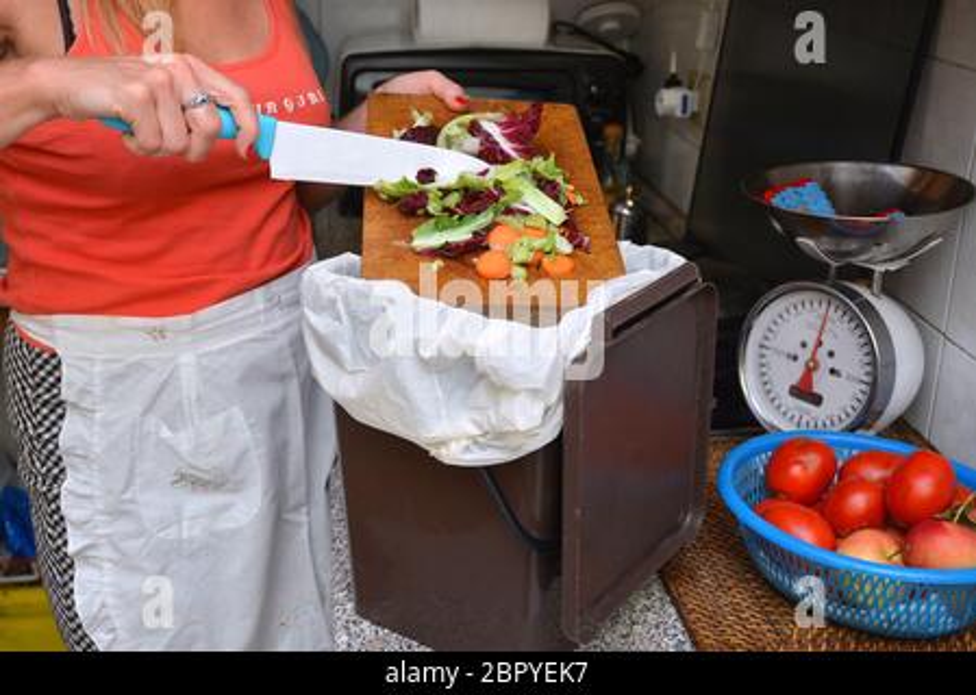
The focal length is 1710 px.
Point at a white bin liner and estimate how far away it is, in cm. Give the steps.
Location: (451, 361)
Edge pixels: (311, 361), (685, 261)
Apparent span = sqrt((685 - 311)^2 + (361 - 261)^2) = 387 px
Real span: about 27.7 cm
Distance from the camera = focal length * real span / apparent span = 1710 * 27.7 / 387 = 122.4 cm
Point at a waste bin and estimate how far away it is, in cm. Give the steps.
Location: (546, 500)
Edge pixels: (377, 622), (711, 370)
Apparent span = sqrt((711 - 377)^2 + (622 - 370)^2) = 418 px
Real span: about 31.9 cm
Distance from the camera = focal length * real span / apparent span = 1710 * 31.9 / 418 = 130.5 cm
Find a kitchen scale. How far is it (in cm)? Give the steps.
Location: (846, 320)
Edge pixels: (801, 428), (890, 166)
Apparent span = sqrt((890 - 801)^2 + (428 - 166)^2) = 277 px
Real span: about 25.4 cm
Distance from the camera = focal length * real span / apparent span = 1710 * 25.4 / 277 = 156.8 cm
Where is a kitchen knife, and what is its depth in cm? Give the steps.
Location: (342, 153)
Edge pixels: (103, 122), (485, 170)
Apparent span = sqrt((485 - 103)^2 + (170 - 122)^2) = 385 px
Real span: about 32.6 cm
Distance from the camera = focal length * real span / apparent span = 1710 * 32.6 / 385 = 144.8 cm
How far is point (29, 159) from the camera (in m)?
1.414
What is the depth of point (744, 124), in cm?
195.6
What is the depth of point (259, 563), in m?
1.592
